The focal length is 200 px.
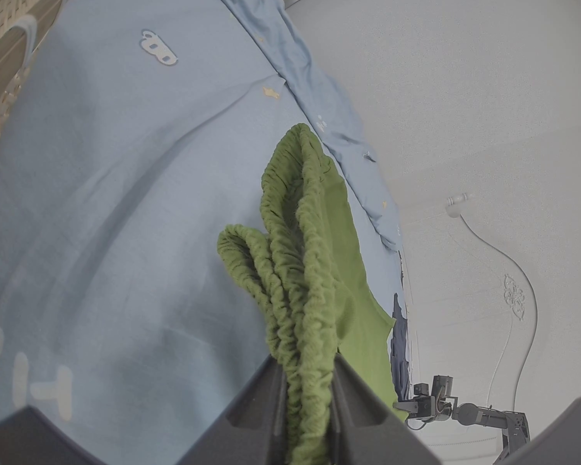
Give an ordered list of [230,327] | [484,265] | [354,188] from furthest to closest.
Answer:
[484,265] > [354,188] > [230,327]

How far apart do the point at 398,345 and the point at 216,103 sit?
0.710m

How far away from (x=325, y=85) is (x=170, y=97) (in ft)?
1.412

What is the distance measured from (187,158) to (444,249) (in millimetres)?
1224

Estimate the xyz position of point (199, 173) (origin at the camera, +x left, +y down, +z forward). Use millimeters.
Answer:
(69, -46, 145)

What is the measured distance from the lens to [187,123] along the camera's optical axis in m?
0.146

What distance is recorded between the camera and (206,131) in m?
0.162

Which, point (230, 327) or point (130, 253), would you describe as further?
point (230, 327)

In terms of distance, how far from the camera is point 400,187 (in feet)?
4.884

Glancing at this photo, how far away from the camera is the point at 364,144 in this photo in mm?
591

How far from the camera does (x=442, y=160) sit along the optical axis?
136.0 cm

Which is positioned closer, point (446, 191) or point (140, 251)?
point (140, 251)

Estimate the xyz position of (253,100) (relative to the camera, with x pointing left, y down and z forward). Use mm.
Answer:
(51, -178, 244)

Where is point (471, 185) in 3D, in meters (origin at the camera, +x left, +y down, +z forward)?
(-1.222, -0.350, 1.045)

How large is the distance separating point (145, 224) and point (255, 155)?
0.143 m

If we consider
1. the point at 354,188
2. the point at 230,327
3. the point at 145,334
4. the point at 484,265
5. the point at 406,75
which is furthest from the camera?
the point at 406,75

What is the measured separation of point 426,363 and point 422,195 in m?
1.121

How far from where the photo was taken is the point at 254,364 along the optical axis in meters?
0.131

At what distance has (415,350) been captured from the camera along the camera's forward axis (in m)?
0.728

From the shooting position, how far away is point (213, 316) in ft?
0.394

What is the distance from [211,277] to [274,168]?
0.082 metres

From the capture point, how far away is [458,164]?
4.011 feet
